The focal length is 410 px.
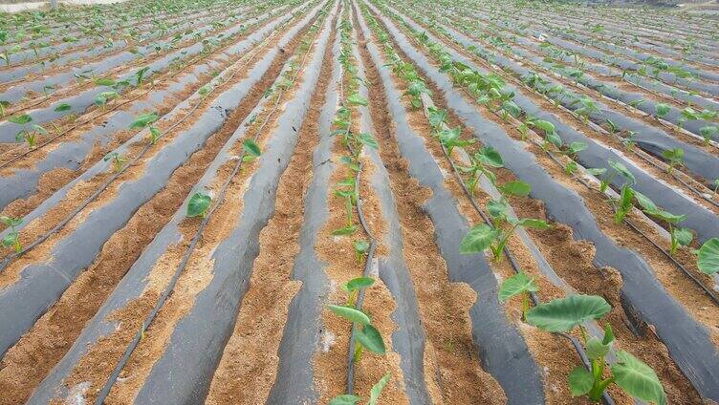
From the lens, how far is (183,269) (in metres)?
3.99

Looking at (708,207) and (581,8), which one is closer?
(708,207)

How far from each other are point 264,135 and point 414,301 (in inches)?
171

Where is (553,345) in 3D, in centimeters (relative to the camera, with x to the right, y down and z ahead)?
(151, 111, 318)

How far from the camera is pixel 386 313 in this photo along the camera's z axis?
3.46 meters

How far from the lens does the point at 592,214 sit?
16.2 ft

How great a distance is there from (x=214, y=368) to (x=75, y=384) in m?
0.95

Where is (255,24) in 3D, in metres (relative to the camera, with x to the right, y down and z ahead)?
(-4.96, -8.53, 19.53)

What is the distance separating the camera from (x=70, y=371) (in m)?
3.04

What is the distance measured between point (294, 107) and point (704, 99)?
891 cm

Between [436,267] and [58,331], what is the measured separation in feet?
11.9

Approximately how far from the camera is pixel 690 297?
146 inches

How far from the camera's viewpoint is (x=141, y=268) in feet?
13.3

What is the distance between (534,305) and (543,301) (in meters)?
0.13

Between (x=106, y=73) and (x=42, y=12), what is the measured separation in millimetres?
12636

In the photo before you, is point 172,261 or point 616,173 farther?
point 616,173

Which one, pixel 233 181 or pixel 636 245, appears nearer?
pixel 636 245

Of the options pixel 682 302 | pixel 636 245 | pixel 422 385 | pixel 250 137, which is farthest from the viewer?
pixel 250 137

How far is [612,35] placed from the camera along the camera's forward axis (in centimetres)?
1753

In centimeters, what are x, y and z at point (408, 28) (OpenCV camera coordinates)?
(233, -826, 1931)

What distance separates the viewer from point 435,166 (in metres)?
6.02

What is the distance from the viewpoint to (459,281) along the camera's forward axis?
4.13m

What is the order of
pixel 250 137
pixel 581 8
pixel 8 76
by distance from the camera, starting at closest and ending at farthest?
pixel 250 137, pixel 8 76, pixel 581 8
